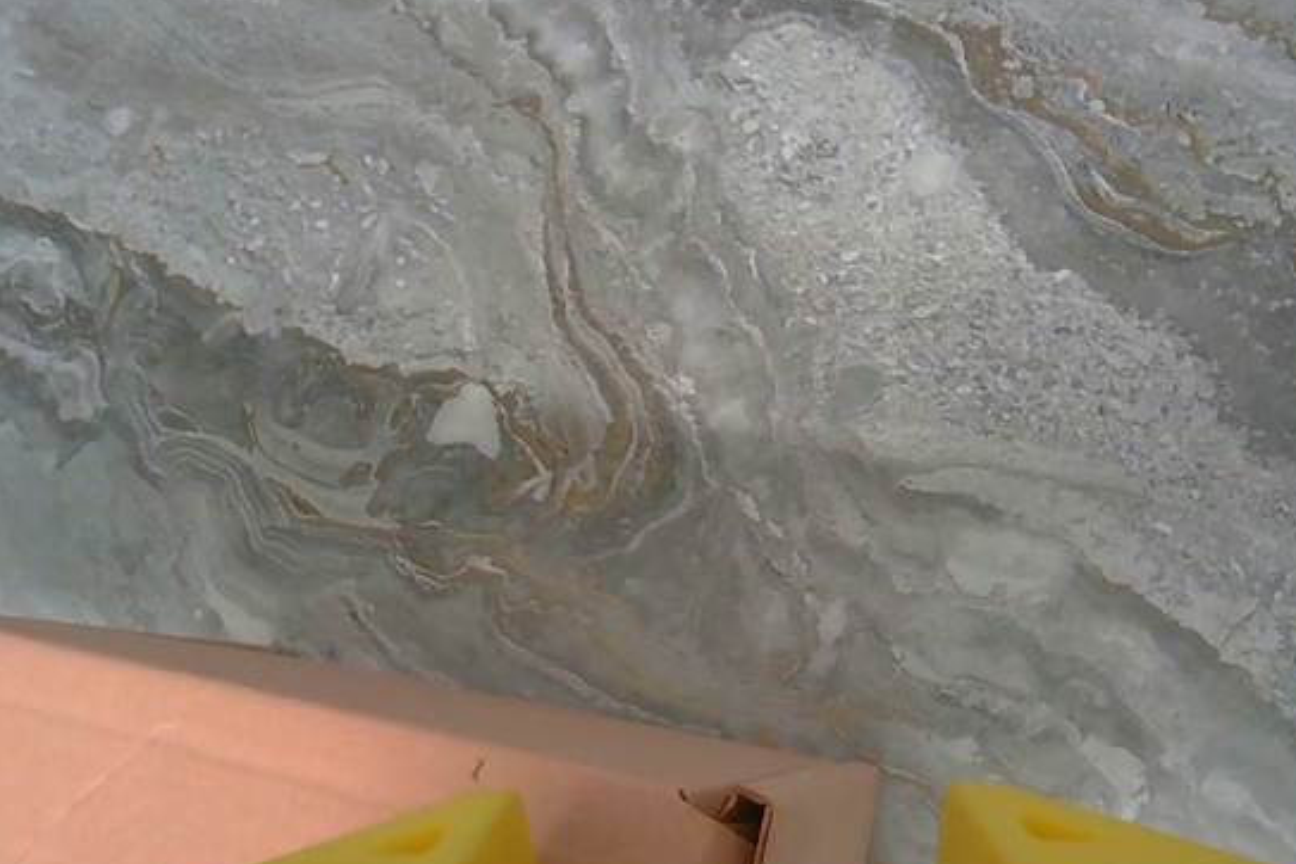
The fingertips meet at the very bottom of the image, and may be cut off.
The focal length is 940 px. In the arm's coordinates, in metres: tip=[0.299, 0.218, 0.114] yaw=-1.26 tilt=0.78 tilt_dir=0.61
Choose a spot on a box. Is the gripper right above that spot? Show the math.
Box: pixel (134, 767)
Going straight down, the gripper lands at: (734, 833)
Gap right in the image ~ -0.073 m
Gap up in the image ~ 0.008 m
Image right, in the arm's axes = (cos(yaw), sin(yaw)) = (cos(-1.26), sin(-1.26)) = (0.306, -0.952)
Image up, in the arm's axes = (-sin(yaw), cos(yaw)) = (0.952, 0.306)
Move = gap right * image right + gap up * image up = -0.073 * (0.306, -0.952) + 0.008 * (0.952, 0.306) = (-0.015, 0.072) m
Target = tip + move = (0.299, 0.218) + (-0.015, 0.072) = (0.284, 0.290) m
Distance to move = sqrt((-0.015)**2 + 0.072**2) = 0.074 m
Lined up (within 0.02 m)? 0.074 >= 0.02, so no
